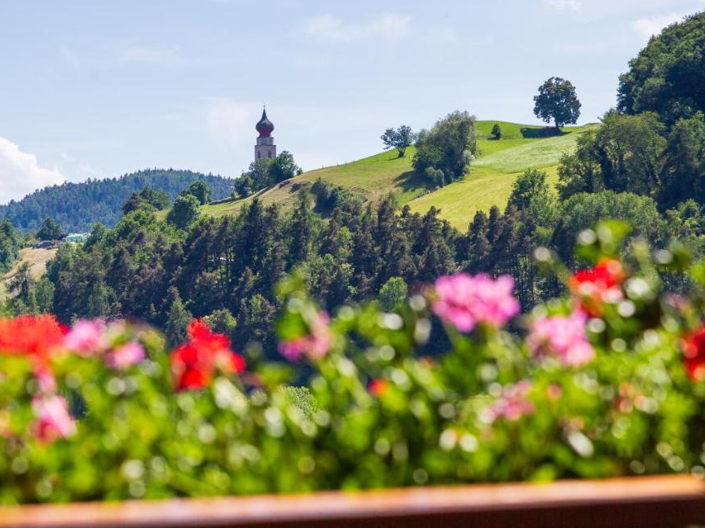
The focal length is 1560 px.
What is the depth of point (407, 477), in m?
1.408
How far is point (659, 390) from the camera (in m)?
1.492
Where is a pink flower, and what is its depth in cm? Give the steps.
Pixel: (474, 301)
Endpoints: (434, 301), (518, 301)
Apparent size = 518 - 434 = 84 px
True size: about 8.2 cm
Distance from the camera = focal length * true size / apparent size = 1560 * 8.2 / 84 = 152.3 cm
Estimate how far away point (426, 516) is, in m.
1.290
